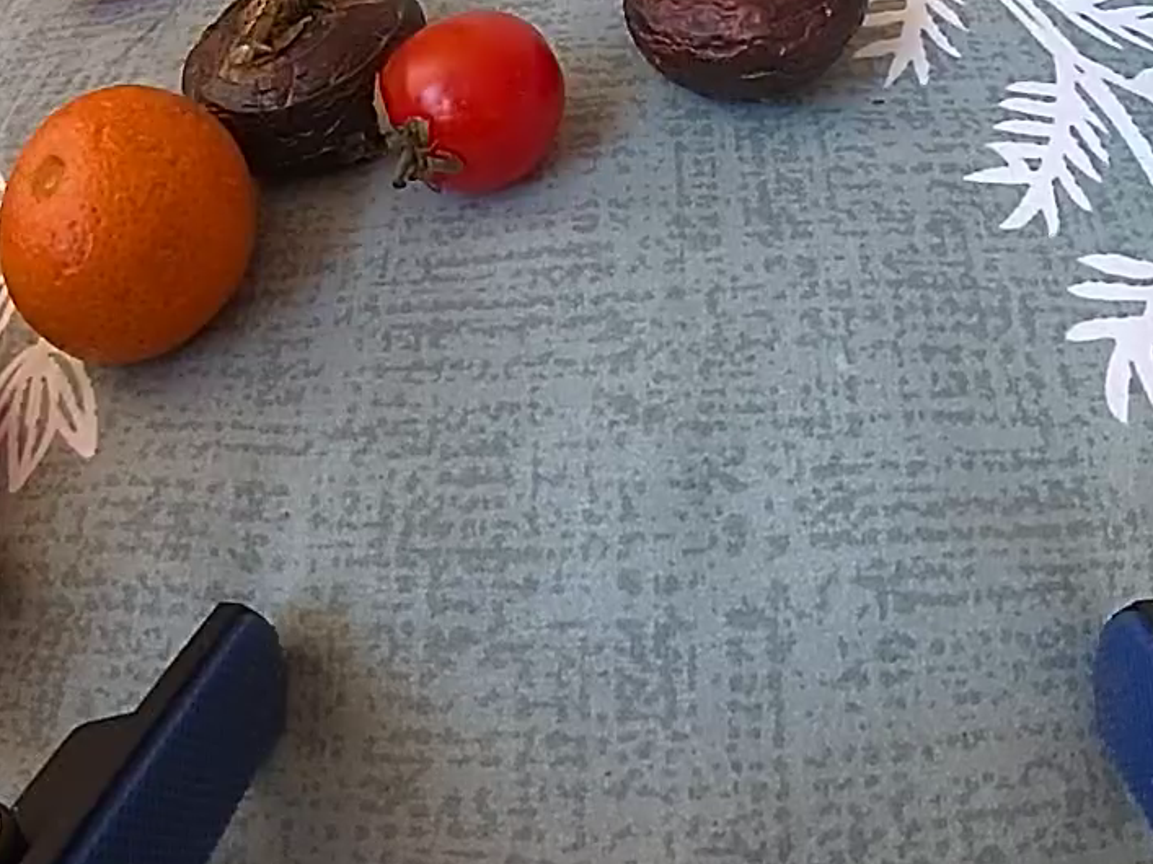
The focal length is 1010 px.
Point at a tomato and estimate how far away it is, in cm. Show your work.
Location: (475, 80)
Opposite edges: (391, 125), (561, 79)
Size in the image = √((561 − 391)² + (125 − 79)²) = 176 px
Physical size ≈ 2.5 cm
Depth = focal length × physical size / size in the image = 1010 × 2.5 / 176 = 14.3 cm
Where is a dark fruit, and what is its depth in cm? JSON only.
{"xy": [747, 0], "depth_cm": 14.3}
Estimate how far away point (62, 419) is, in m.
0.13
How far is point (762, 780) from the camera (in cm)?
10.2
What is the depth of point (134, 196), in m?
0.12
